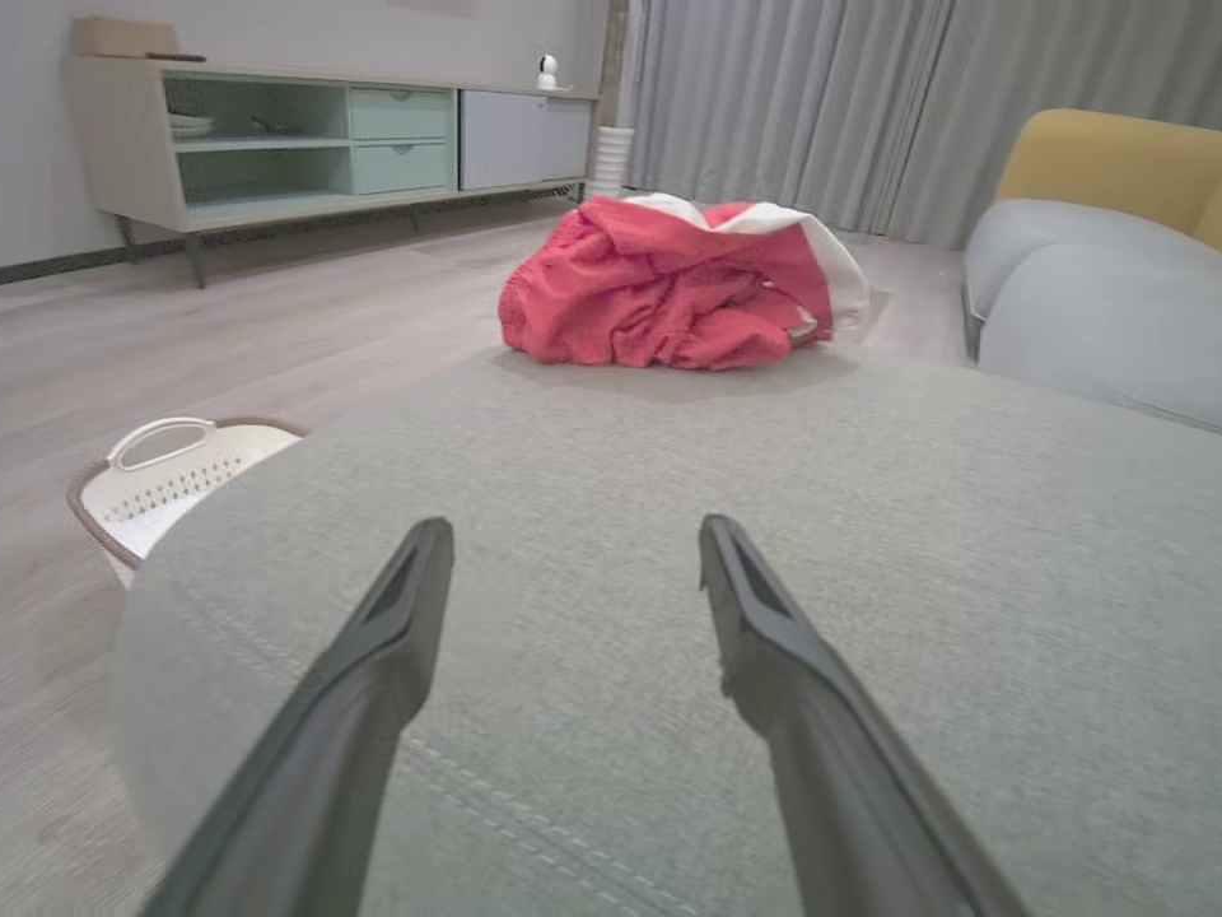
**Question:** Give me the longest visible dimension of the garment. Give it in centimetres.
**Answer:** About 21.5 centimeters

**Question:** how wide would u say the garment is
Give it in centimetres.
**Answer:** About 8.9 centimeters

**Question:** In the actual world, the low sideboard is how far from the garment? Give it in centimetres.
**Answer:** About 180.0 centimeters

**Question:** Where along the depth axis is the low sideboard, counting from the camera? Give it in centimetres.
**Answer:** About 176.2 centimeters

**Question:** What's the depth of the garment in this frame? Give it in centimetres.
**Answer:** About 39.8 centimeters

